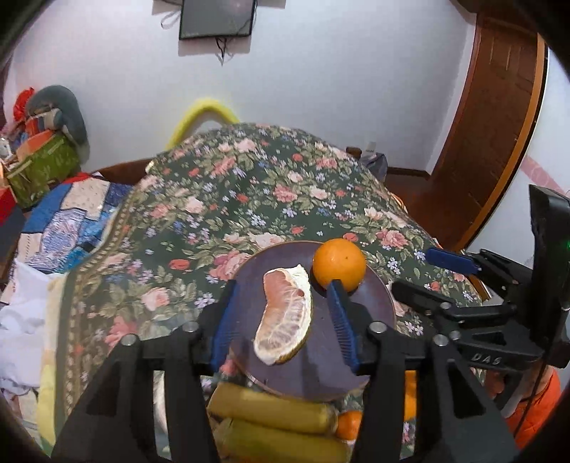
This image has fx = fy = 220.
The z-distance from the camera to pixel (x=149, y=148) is 116.0 centimetres.
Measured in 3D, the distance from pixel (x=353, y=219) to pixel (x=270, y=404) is 32.7 centimetres.
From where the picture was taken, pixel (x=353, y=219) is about 38.8 centimetres away.
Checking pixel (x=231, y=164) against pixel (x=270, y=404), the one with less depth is pixel (x=270, y=404).
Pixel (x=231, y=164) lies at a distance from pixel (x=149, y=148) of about 112.6 centimetres.
